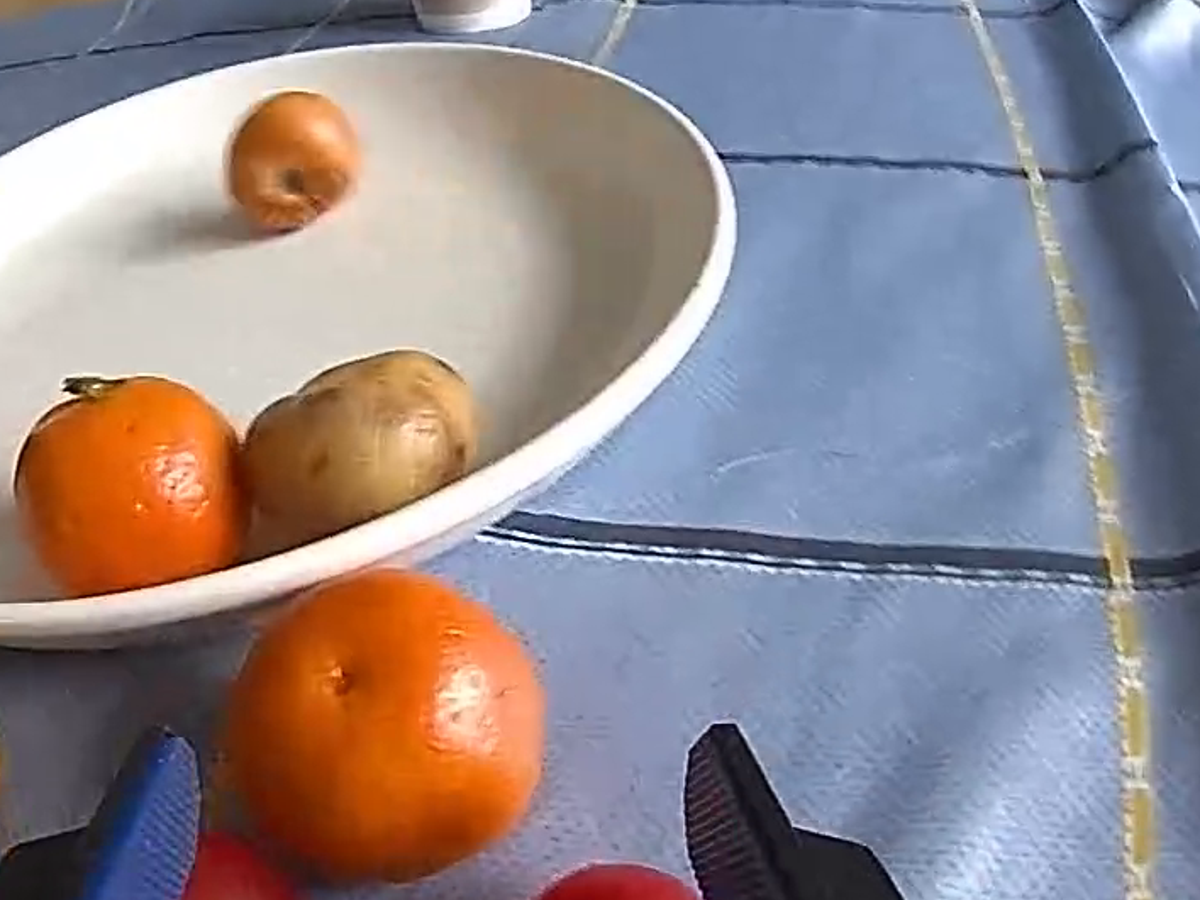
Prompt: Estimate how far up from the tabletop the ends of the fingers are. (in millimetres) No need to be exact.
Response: The drop is 38 millimetres.

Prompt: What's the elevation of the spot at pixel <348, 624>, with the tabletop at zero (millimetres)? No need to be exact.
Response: Its height is 40 millimetres.

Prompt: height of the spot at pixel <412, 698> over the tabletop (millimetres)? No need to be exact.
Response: Its height is 37 millimetres.

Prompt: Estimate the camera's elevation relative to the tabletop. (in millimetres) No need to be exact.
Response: The camera is at 152 millimetres.

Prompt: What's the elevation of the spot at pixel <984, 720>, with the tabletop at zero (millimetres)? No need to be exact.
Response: It's 0 millimetres up.

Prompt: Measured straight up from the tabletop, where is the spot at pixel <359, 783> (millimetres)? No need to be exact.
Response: It's 31 millimetres up.

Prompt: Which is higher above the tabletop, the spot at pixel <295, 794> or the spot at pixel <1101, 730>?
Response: It's the spot at pixel <295, 794>.

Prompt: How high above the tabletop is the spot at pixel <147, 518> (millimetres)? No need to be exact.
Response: Its height is 37 millimetres.

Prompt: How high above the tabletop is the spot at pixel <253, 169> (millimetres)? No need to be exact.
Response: It's 26 millimetres up.

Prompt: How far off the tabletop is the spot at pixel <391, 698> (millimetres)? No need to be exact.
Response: Its height is 37 millimetres.

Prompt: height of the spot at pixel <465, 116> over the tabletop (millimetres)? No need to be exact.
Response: Its height is 17 millimetres.

